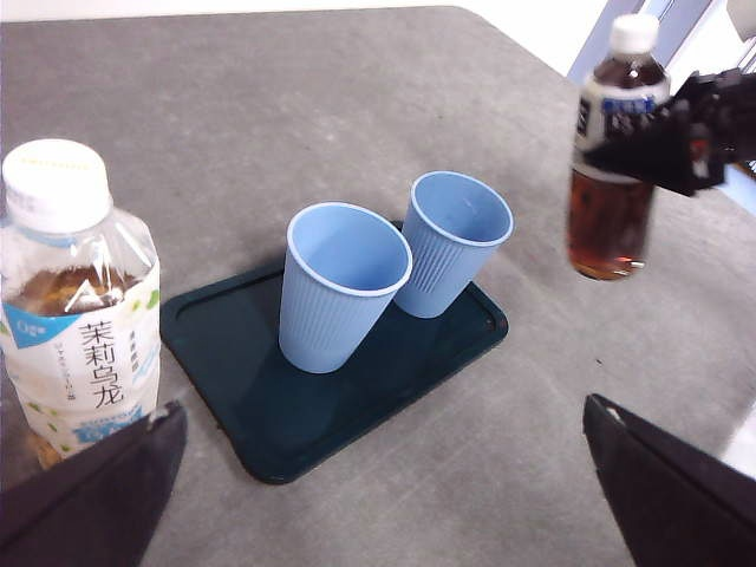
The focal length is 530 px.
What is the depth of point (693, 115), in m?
0.341
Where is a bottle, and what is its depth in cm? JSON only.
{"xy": [79, 292], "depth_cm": 19.4}
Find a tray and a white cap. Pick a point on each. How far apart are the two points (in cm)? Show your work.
Tray: pixel (285, 416), depth ≈ 37.4 cm
White cap: pixel (56, 180), depth ≈ 17.5 cm
Difference in the image plane ≈ 13.1 cm
Depth difference = 37.4 − 17.5 = 19.9 cm
Straight-line distance = √(difference in the image plane² + depth difference²) = √(13.1² + 19.9²) = 23.8 cm
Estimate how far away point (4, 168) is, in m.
0.172
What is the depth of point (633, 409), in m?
0.483
